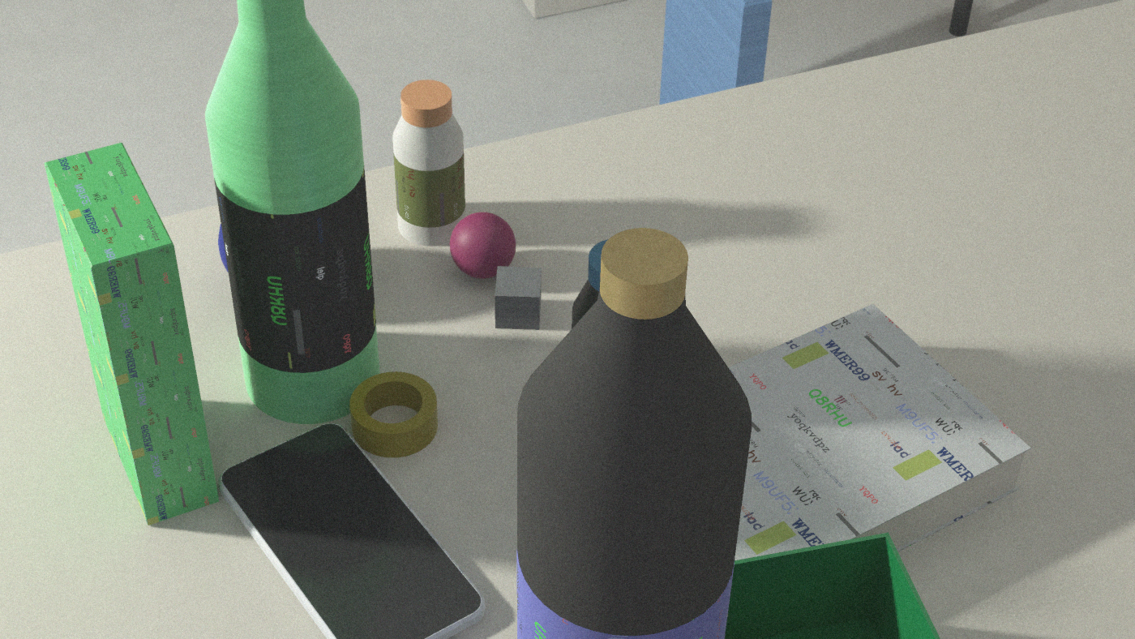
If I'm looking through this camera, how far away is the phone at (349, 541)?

From the look of it, the phone at (349, 541) is 0.899 meters from the camera.

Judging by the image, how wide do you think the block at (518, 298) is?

In reality, the block at (518, 298) is 0.026 meters wide.

